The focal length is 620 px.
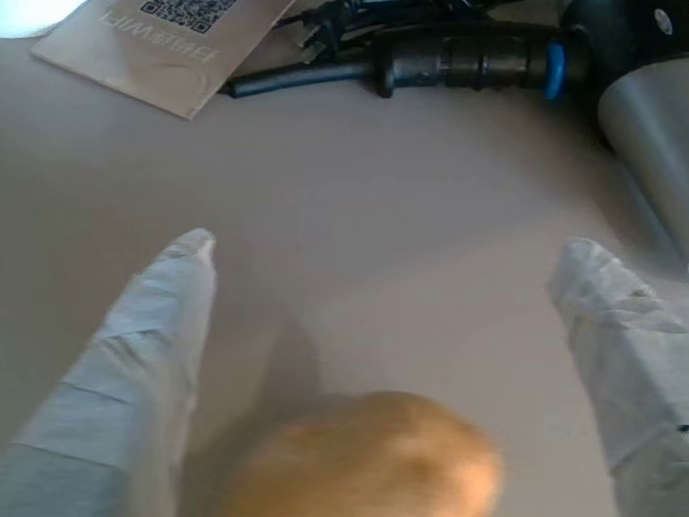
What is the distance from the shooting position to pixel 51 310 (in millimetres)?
269

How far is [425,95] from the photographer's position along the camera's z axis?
0.383m

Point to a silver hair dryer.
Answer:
[681, 129]

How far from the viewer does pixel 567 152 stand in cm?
36.6

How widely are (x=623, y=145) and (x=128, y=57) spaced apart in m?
0.285

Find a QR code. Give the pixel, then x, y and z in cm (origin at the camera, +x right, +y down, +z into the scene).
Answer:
[172,25], at (-10.6, -14.2, 38.1)

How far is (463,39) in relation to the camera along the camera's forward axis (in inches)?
14.22

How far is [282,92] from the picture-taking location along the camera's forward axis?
374 millimetres

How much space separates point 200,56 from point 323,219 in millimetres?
136

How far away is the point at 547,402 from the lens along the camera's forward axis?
0.260 m

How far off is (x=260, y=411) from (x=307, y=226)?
0.348 ft

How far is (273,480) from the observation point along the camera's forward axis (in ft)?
0.651

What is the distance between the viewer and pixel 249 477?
20.3cm

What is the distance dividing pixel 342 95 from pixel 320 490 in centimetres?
25.2

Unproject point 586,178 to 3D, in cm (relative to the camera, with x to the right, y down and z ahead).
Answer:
(13.7, -4.5, 35.4)

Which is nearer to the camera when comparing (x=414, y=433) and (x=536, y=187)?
(x=414, y=433)

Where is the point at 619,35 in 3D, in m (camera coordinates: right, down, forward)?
(0.149, -0.121, 0.341)

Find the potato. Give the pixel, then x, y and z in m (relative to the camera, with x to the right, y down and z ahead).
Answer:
(355, 497), at (0.003, 0.075, 0.189)

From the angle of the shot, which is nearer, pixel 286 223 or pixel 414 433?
pixel 414 433

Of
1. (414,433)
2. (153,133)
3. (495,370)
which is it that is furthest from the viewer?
(153,133)
